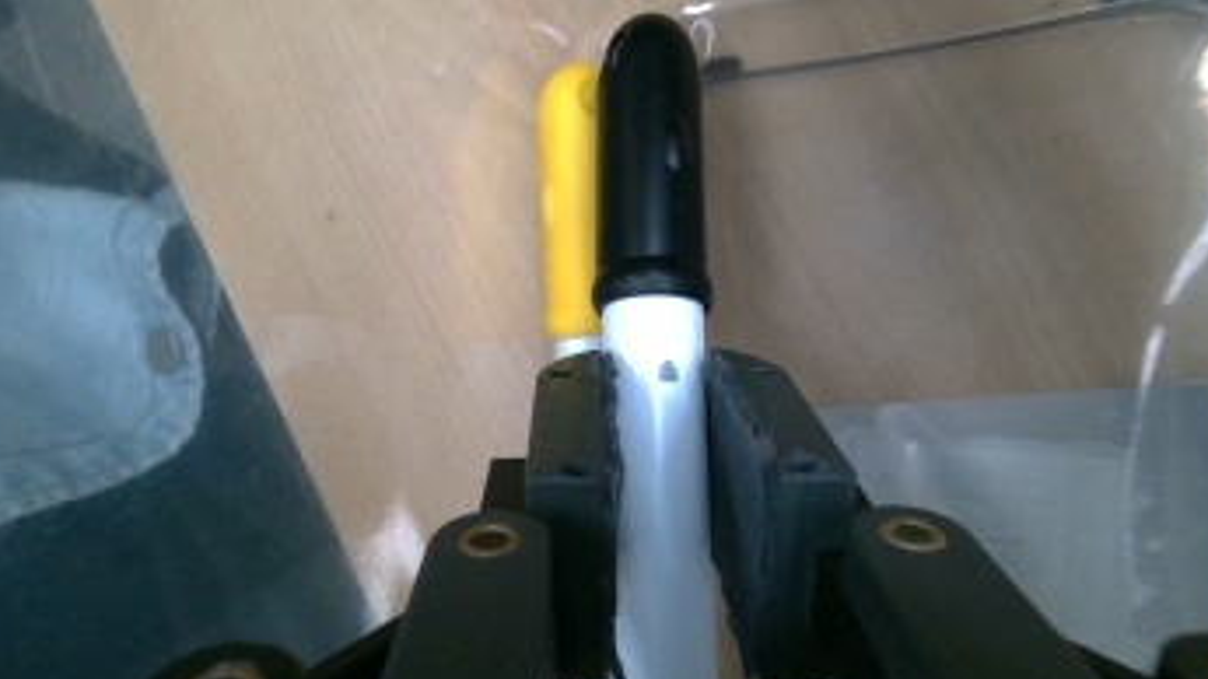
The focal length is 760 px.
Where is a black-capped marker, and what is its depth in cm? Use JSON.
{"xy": [653, 134], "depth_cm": 9.9}
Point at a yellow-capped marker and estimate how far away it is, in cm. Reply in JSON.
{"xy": [565, 204], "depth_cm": 13.1}
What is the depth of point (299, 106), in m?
0.165
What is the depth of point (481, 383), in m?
0.152
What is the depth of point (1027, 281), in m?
0.123
